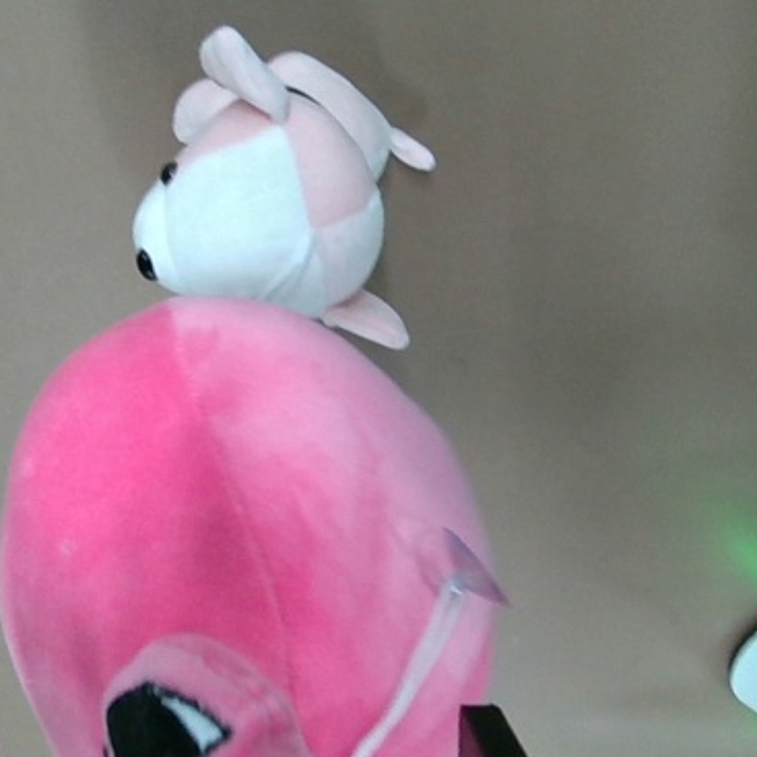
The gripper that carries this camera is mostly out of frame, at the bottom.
From the end effector fingertips to the pink toy seen at (246, 621) it is 0.9 inches.
